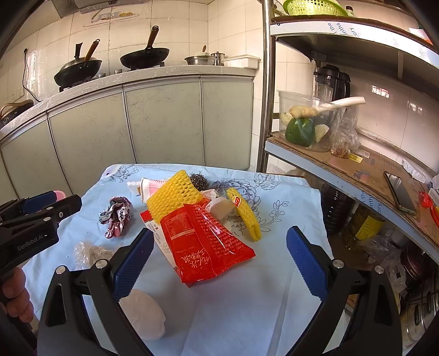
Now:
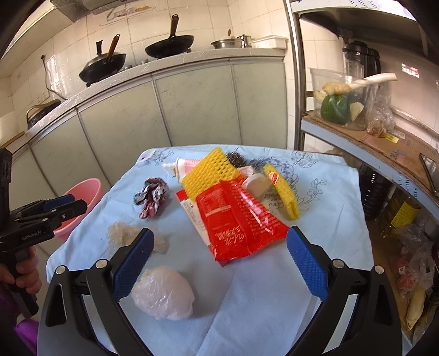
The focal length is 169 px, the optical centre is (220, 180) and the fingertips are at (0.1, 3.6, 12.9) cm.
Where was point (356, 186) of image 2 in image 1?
[318, 206]
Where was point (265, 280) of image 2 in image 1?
[232, 299]
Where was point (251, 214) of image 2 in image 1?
[215, 237]
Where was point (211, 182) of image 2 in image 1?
[175, 205]
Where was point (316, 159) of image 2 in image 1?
[278, 181]
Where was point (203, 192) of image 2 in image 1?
[168, 215]
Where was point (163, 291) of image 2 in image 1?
[135, 312]
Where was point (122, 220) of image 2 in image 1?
[87, 239]
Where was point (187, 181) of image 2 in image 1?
[151, 202]
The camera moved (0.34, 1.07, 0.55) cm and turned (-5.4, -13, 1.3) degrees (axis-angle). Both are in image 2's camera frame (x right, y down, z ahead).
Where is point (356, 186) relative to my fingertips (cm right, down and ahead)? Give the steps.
Same point in image 1: (318, 206)
Lens distortion: too large to triangulate
Depth ≈ 23.2 cm
Right of the camera ≈ 24.7 cm
Down from the camera ≈ 1.0 cm
From the fingertips = (right, down, depth) - fingertips = (24.7, 1.0, 23.2) - (0.1, 3.6, 12.9) = (24.6, -2.6, 10.3) cm
Would closing now pinch that exact spot? no
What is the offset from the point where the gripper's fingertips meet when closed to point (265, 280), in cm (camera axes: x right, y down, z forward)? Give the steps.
Same point in image 1: (232, 299)
Lens distortion: too large to triangulate
Depth ≈ 16.4 cm
Right of the camera ≈ 5.2 cm
Down from the camera ≈ 11.5 cm
From the fingertips = (right, down, depth) - fingertips = (5.2, 11.5, 16.4) - (0.1, 3.6, 12.9) = (5.1, 7.9, 3.5) cm
Would closing now pinch that exact spot? no
